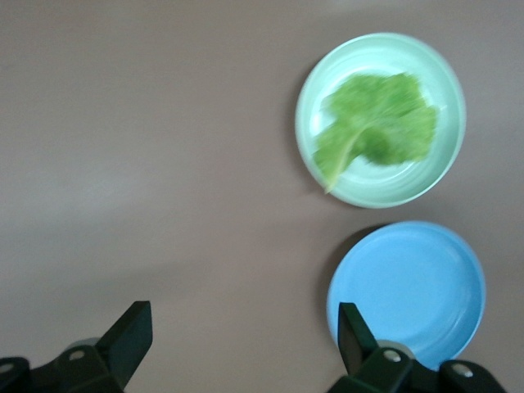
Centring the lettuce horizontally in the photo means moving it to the left.
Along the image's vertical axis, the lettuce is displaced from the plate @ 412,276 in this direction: up.
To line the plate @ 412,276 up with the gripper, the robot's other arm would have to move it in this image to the left.
